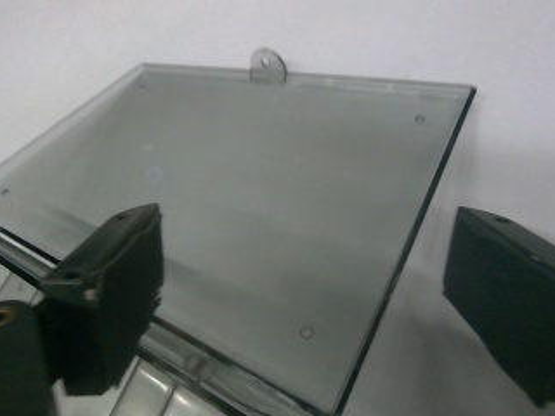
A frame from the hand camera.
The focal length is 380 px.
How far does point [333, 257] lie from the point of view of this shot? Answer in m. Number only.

0.133

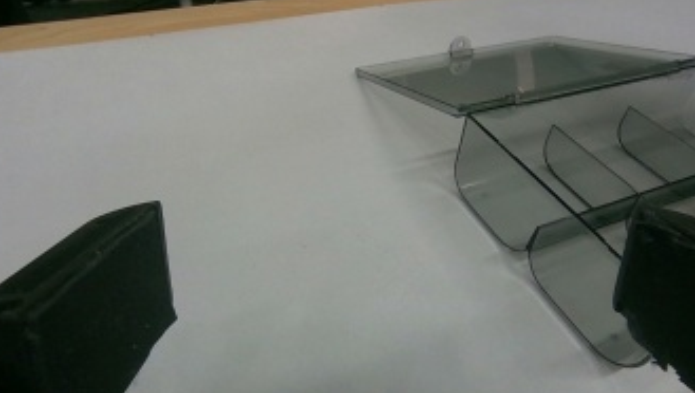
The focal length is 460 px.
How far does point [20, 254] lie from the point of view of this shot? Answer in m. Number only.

0.194

